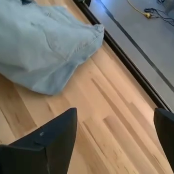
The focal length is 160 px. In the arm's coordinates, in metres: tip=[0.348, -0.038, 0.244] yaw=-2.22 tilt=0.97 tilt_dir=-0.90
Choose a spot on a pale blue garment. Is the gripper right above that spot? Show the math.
Pale blue garment: pixel (29, 43)
Where the gripper would land: (65, 161)
Error right in the image ≈ -0.106 m
Error up in the image ≈ 0.177 m
Image right, in the arm's axes = (cos(yaw), sin(yaw)) = (cos(-2.22), sin(-2.22)) = (-0.605, -0.797)
Image up, in the arm's axes = (-sin(yaw), cos(yaw)) = (0.797, -0.605)
Move = error right × image right + error up × image up = -0.106 × (-0.605, -0.797) + 0.177 × (0.797, -0.605) = (0.205, -0.023) m
Goal = tip + move = (0.348, -0.038) + (0.205, -0.023) = (0.553, -0.061) m
Length of the move = √(0.205² + (-0.023)²) = 0.206 m
Lined up (within 0.02 m)? 0.206 ≥ 0.02, so no
